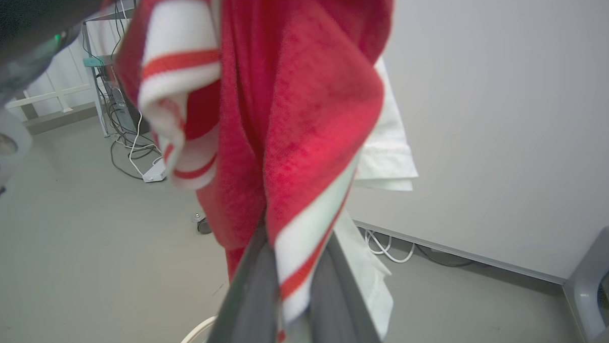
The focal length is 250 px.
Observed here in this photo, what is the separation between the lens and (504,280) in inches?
24.19

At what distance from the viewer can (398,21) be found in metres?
0.450

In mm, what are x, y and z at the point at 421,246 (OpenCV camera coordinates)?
(335, 217, 719)

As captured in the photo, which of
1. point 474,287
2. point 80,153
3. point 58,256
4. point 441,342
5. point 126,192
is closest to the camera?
point 441,342

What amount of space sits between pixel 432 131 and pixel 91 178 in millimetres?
1430

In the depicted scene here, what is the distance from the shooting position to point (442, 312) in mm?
553

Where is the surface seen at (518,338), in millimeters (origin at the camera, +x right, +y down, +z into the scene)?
(445, 346, 496)

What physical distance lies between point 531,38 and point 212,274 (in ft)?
2.698

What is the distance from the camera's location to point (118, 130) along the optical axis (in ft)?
5.137

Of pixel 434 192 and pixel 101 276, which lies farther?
pixel 101 276

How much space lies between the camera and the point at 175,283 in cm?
63.4

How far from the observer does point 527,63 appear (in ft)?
1.285

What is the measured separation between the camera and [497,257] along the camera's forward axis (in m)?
0.565

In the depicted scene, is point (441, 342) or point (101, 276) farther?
point (101, 276)

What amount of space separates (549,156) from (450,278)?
36.1 cm

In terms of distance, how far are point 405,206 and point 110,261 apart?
849 millimetres

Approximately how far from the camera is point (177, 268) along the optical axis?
67.7 cm

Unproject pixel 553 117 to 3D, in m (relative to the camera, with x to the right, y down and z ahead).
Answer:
(0.415, -0.090, 0.408)

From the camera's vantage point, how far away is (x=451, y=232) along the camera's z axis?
59.0 centimetres

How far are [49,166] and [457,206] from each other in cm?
184.9

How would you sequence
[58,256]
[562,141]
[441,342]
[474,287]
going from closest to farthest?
1. [562,141]
2. [441,342]
3. [474,287]
4. [58,256]

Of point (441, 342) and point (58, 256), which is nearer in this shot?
point (441, 342)

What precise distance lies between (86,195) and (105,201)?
131 mm
